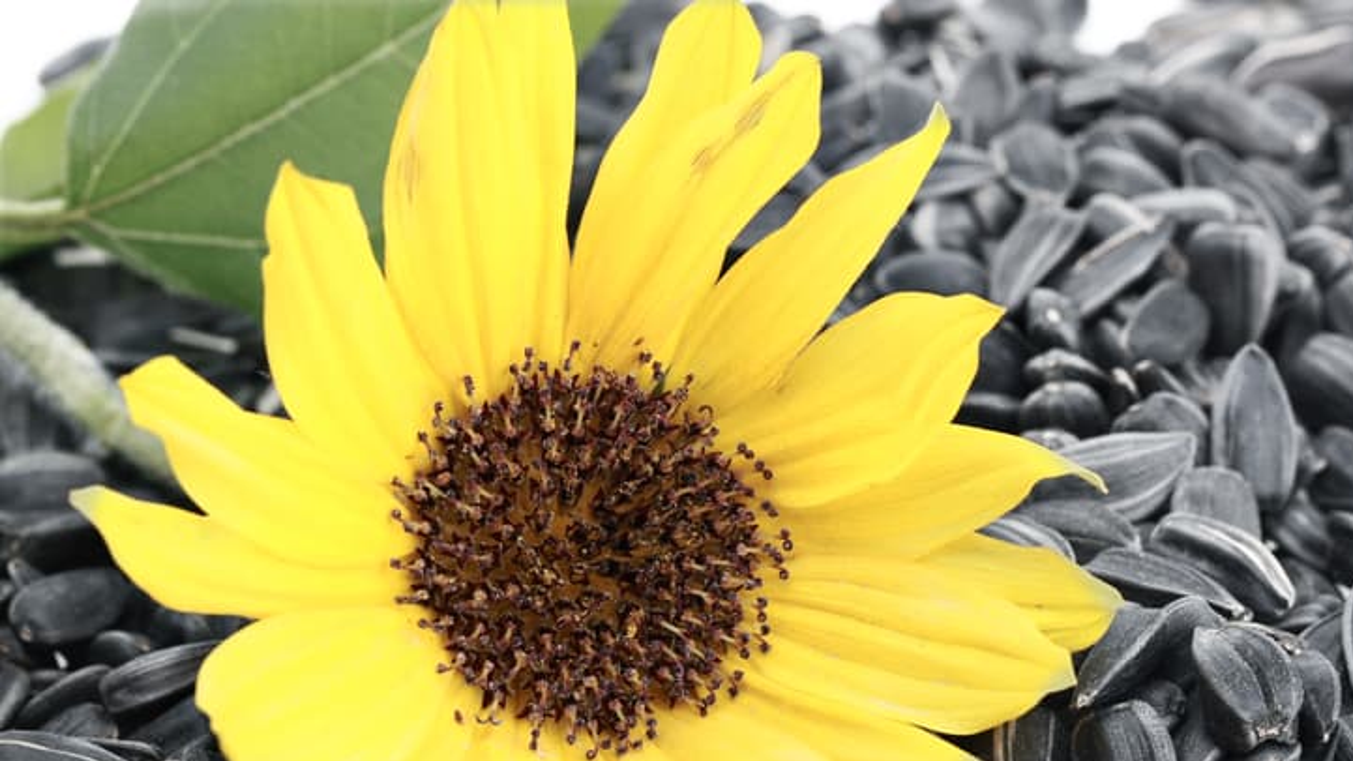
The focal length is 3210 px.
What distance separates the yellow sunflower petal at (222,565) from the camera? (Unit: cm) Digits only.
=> 19.4
